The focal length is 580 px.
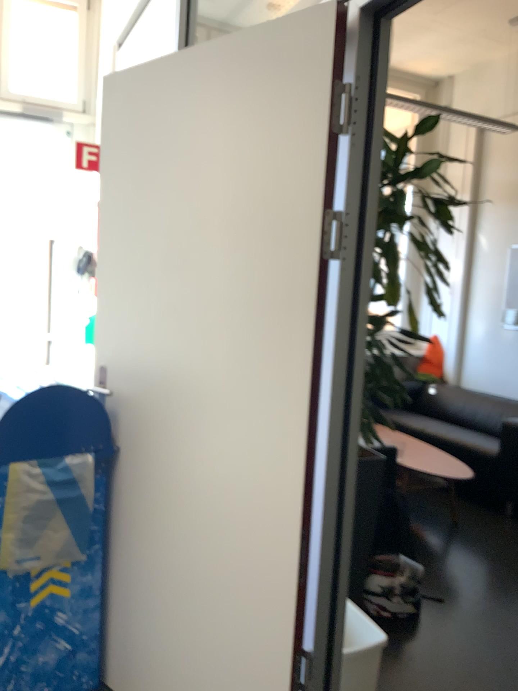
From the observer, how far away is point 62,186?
4.48 meters

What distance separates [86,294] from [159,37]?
2.09 m

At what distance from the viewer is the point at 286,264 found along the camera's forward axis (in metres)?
1.47

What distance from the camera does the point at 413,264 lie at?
7.61ft

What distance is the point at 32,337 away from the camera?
4.50 meters

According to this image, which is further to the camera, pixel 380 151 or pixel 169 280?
pixel 380 151

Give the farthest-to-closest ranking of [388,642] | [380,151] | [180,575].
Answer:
1. [388,642]
2. [380,151]
3. [180,575]

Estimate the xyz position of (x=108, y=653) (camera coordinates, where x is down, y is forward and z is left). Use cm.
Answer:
(106, 201, 52)

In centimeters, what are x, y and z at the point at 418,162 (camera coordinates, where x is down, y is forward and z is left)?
(-73, 235, -64)

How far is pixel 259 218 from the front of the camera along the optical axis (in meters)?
1.53

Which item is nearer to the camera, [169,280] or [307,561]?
[307,561]

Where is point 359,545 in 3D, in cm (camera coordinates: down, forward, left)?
(87, 251, -42)

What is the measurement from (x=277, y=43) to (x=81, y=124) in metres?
3.41

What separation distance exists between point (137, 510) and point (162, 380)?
0.45m

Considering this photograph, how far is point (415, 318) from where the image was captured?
2.38 m

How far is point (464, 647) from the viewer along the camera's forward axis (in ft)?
7.90

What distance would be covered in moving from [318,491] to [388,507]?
1379 mm

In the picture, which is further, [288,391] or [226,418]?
[226,418]

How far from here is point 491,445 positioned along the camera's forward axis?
12.7 ft

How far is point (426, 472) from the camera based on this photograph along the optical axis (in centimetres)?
364

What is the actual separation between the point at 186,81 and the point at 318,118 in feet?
1.68

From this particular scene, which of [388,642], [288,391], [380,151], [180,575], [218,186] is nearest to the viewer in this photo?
[288,391]

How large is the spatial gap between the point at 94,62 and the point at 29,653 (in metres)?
4.07
